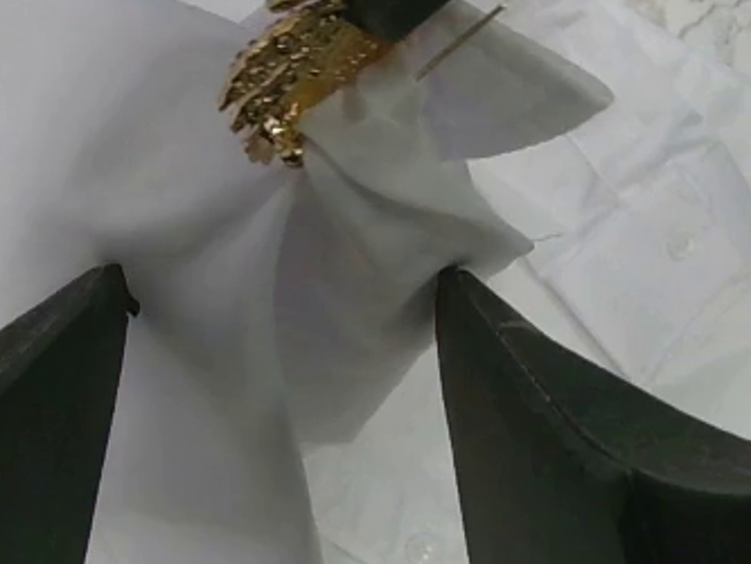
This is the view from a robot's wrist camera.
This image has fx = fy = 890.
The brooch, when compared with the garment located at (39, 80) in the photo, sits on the right.
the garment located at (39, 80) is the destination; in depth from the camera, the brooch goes farther
